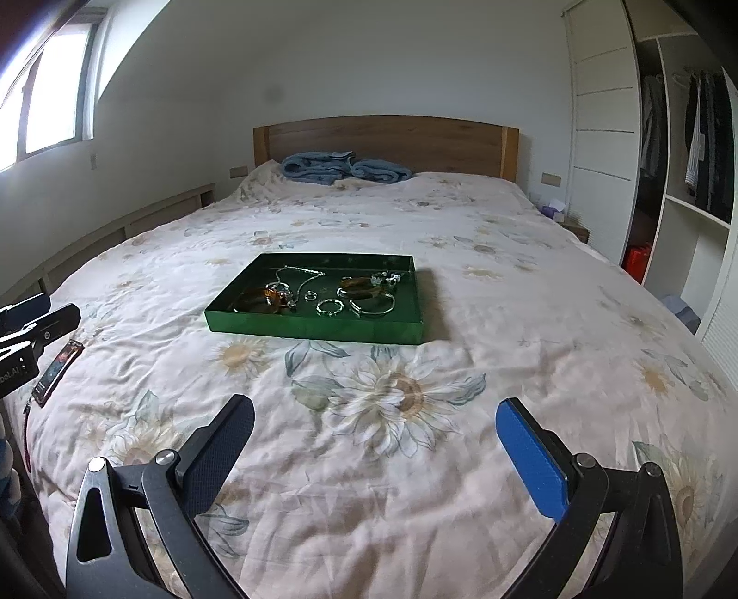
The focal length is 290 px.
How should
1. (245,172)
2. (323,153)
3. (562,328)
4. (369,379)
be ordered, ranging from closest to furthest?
(369,379) → (562,328) → (323,153) → (245,172)

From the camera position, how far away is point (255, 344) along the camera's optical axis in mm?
342

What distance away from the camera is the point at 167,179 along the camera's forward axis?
4.792 ft

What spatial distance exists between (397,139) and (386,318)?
167.6 centimetres

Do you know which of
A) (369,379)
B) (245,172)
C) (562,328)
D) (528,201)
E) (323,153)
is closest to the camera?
(369,379)

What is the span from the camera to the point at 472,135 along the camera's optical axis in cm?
158.0

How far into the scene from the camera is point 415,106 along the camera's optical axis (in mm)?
1584

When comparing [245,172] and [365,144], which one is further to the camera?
[245,172]

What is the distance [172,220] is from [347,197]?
1.306 metres

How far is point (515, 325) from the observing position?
1.201ft

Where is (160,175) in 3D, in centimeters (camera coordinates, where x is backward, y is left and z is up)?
(-138.5, 138.0, 83.9)

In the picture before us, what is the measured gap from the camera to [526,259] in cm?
60.8

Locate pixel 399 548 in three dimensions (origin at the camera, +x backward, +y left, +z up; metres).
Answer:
(-0.141, -0.020, -0.173)

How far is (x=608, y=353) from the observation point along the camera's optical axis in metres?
0.298

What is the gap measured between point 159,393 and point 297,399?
0.588 ft

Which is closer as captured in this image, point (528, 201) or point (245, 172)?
point (528, 201)

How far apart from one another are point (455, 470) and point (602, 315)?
0.411 m

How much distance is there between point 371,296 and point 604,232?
5.758ft

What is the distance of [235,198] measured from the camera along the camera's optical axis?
1.397 meters

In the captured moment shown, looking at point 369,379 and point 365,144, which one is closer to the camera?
point 369,379

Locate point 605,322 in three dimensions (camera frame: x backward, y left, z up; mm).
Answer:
(-364, -405, -34)

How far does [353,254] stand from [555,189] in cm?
199.4

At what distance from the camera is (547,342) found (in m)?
0.328
